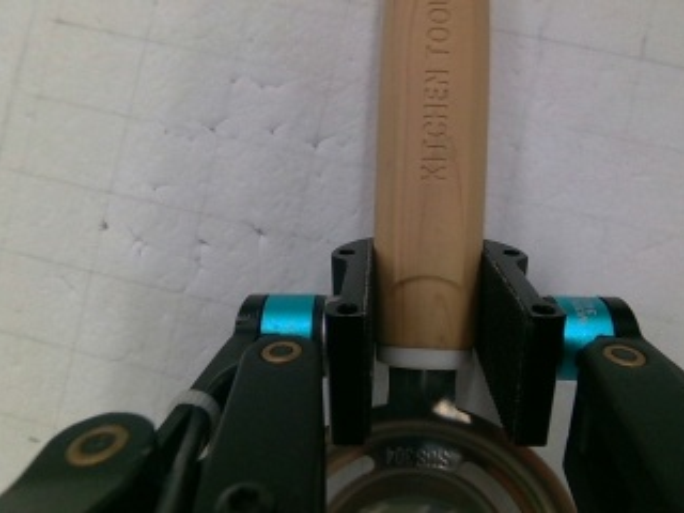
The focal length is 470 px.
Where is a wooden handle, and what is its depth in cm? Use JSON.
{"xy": [432, 125], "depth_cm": 8.3}
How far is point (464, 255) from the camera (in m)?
0.083
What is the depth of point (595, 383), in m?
0.063
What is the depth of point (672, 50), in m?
0.109
